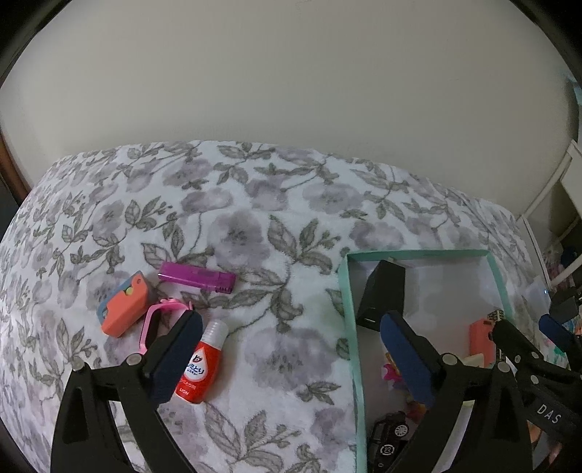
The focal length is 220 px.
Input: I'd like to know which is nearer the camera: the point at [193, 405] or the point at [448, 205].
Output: the point at [193, 405]
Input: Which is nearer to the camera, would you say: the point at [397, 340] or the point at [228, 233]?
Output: the point at [397, 340]
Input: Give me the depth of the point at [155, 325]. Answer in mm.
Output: 167 mm
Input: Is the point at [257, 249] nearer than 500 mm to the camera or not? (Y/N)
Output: Y
